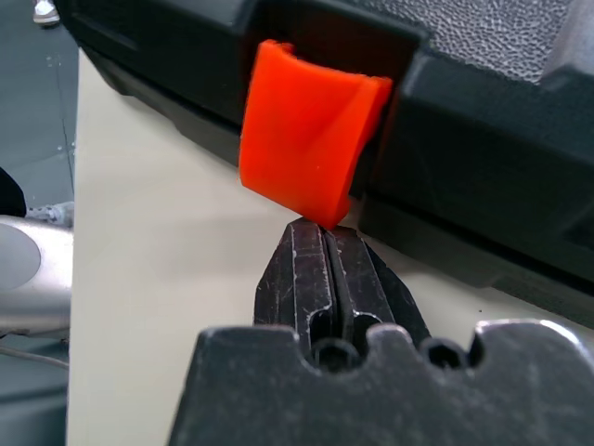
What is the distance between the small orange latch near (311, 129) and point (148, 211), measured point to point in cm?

Looks like 7.5cm.

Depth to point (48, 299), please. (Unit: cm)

Roughly 28.8cm from the viewpoint.

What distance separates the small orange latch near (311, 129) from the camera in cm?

It's 7.6cm away.

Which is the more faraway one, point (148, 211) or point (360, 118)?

The farther one is point (148, 211).

